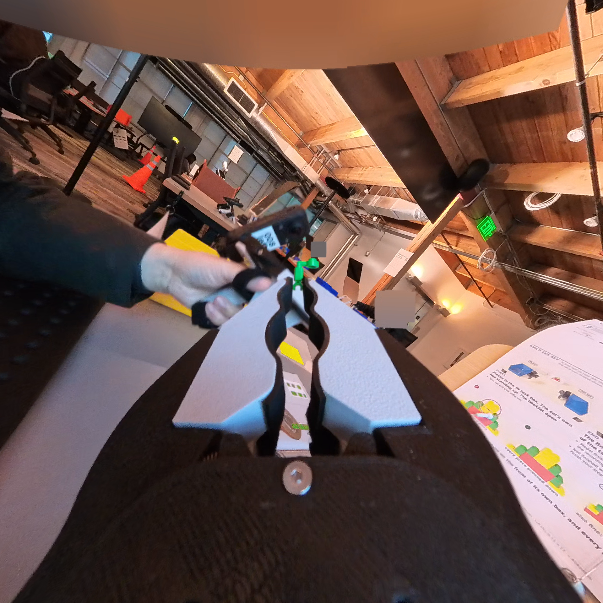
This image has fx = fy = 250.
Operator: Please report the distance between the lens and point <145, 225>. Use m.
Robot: Around 1.83 m.
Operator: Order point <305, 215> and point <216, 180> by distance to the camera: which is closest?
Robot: It's point <305, 215>.
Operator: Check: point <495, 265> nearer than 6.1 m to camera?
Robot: yes
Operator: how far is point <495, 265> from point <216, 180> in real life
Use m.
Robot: Approximately 4.57 m.
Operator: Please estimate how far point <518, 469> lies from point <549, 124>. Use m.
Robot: Roughly 3.71 m in a straight line.
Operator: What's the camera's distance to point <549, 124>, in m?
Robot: About 2.55 m from the camera.
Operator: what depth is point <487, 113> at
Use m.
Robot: Depth: 2.89 m.
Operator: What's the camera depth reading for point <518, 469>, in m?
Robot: Roughly 0.36 m.
